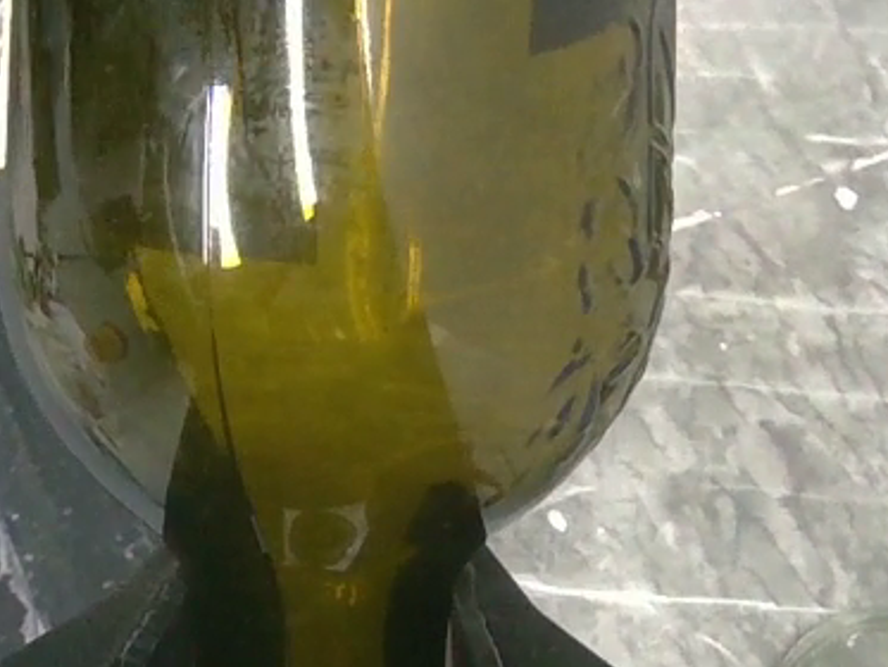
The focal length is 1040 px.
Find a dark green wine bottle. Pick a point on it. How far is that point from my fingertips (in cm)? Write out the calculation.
Where the fingertips would meet: at (331, 535), depth ≈ 14.9 cm
Dark green wine bottle: at (334, 41), depth ≈ 9.5 cm
Forward = object depth - fingertip depth = 9.5 - 14.9 = -5.4 cm
Right of the fingertips ≈ 0.2 cm
Down from the fingertips ≈ -5.2 cm
Straight-line distance = sqrt(forward^2 + right^2 + down^2) = sqrt((-5.4)^2 + 0.2^2 + (-5.2)^2) = 7.5 cm
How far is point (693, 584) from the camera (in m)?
0.362
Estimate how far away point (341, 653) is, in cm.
11.6
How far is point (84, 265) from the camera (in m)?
0.104
